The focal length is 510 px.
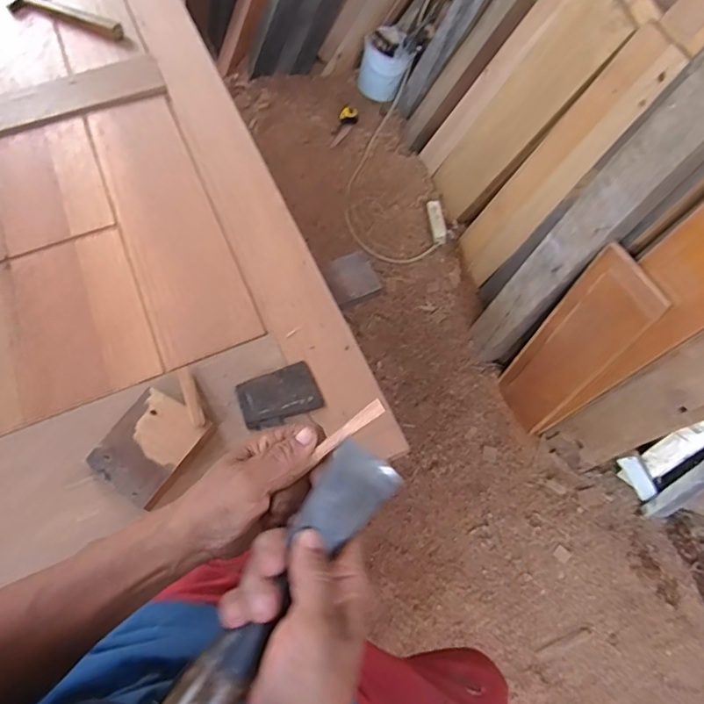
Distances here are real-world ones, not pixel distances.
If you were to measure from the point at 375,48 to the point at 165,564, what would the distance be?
6.624ft

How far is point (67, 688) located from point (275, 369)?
0.418 metres

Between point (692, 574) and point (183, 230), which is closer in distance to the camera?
point (183, 230)

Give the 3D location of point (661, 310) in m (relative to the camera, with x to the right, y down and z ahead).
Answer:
(0.612, -0.082, 1.003)

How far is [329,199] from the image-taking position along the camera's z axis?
1772 millimetres

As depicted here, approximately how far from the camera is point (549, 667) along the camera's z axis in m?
1.250

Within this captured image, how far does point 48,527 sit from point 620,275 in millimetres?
1100

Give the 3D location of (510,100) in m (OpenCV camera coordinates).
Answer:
(0.475, -0.753, 1.518)

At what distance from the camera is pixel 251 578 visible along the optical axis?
1.052 ft

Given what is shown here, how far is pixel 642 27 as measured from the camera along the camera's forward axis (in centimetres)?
114.1

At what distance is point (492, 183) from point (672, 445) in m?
0.923

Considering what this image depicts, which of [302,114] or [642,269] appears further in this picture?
[302,114]

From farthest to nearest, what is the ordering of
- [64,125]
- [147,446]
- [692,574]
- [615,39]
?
[692,574] > [615,39] > [64,125] > [147,446]

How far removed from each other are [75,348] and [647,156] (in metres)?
1.030

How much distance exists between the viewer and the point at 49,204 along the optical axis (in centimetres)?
86.1

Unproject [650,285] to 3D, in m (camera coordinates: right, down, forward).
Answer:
(0.597, -0.132, 1.013)

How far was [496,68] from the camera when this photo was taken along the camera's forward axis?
5.065 ft

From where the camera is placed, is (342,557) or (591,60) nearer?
(342,557)

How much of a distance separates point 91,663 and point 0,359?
0.467 metres

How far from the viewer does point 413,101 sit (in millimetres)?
1950

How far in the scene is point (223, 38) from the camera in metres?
1.904

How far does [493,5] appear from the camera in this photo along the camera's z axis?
5.080 ft

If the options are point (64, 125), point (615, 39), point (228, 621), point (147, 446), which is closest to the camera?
point (228, 621)
